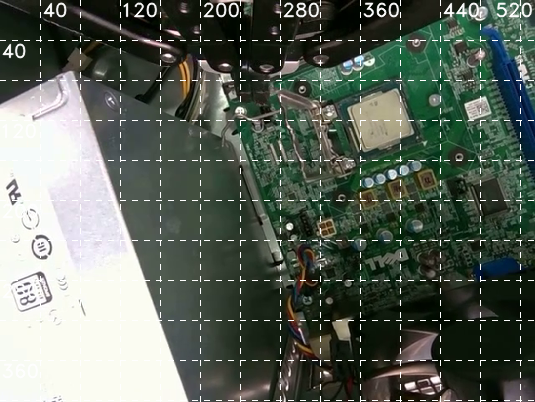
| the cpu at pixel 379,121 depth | 20.3 centimetres. |
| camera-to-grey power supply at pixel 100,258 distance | 8.7 centimetres. |
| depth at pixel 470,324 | 12.5 centimetres. |
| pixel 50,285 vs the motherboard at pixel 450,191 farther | The motherboard at pixel 450,191. |
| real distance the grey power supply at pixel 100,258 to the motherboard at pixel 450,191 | 19.6 centimetres. |
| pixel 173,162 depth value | 12.8 centimetres. |
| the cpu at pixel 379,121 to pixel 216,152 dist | 10.1 centimetres. |
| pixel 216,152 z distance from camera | 18.9 centimetres. |
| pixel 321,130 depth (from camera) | 21.4 centimetres. |
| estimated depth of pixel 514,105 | 18.9 centimetres. |
